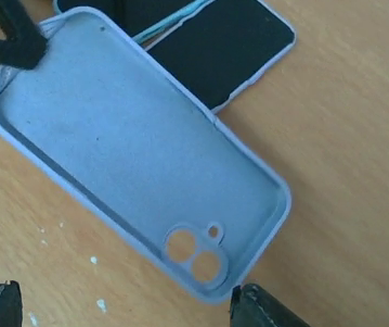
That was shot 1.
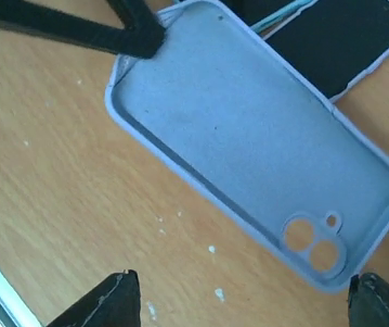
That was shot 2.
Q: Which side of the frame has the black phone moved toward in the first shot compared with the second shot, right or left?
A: left
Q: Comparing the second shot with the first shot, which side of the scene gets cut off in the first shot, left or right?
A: left
